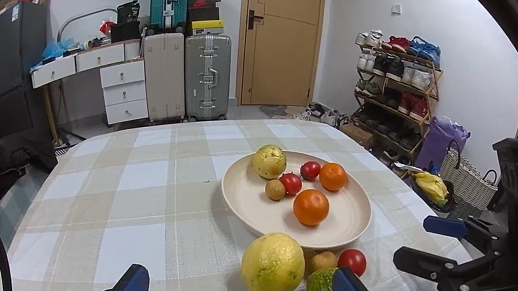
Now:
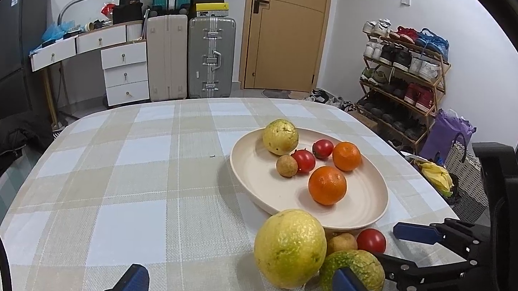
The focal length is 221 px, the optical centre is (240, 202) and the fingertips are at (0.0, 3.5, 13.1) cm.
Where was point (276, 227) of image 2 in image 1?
[258, 248]
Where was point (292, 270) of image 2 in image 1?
[272, 285]
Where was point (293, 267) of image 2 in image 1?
[273, 283]
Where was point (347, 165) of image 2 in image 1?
[333, 185]
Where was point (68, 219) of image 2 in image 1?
[76, 240]
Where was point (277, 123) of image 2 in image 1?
[266, 149]
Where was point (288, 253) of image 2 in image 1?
[268, 272]
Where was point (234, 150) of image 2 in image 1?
[226, 176]
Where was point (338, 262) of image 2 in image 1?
[324, 276]
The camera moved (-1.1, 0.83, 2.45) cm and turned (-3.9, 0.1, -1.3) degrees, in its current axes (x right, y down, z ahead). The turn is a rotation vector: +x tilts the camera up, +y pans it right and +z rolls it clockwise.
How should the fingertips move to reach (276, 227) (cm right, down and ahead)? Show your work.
Same point in image 1: (258, 248)
Lens distortion: small
Without the rotation = (258, 248) rotated by (3.9, -0.1, 1.3) degrees = (257, 233)
Parallax in x = 257 − 276 = -19 px
Pixels from centre = 257 − 240 = 17 px
Depth = (focal length × move right − pixels from centre × move ahead) / parallax = (221 × (-1.1) − 17 × 2.45) / (-19) = (-243.1 − 41.65) / (-19) = -284.75 / (-19) = 15.0 cm
Right of the camera = (x − centre x) × depth / focal length = (276 − 240) × 15.0 / 221 = 2.4 cm
Down from the camera = (y − centre y) × depth / focal length = (227 − 202) × 15.0 / 221 = 1.7 cm
From the fingertips = (right, down, depth) − fingertips = (2.4, 1.7, 15.0) − (0.0, 3.5, 13.1) = (2.4, -1.8, 1.9) cm
Between the fingers? no
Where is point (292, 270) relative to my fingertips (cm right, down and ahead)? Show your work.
Same point in image 1: (272, 285)
Lens distortion: small
Without the rotation = (272, 285) rotated by (3.9, -0.1, 1.3) degrees = (269, 269)
Parallax in x = 269 − 292 = -23 px
Pixels from centre = 269 − 240 = 29 px
Depth = (focal length × move right − pixels from centre × move ahead) / parallax = (221 × (-1.1) − 29 × 2.45) / (-23) = (-243.1 − 71.05) / (-23) = -314.15 / (-23) = 13.7 cm
Right of the camera ≈ 3.4 cm
Down from the camera ≈ 4.4 cm
From the fingertips = (right, down, depth) − fingertips = (3.4, 4.4, 13.7) − (0.0, 3.5, 13.1) = (3.4, 0.9, 0.6) cm
Between the fingers? maybe
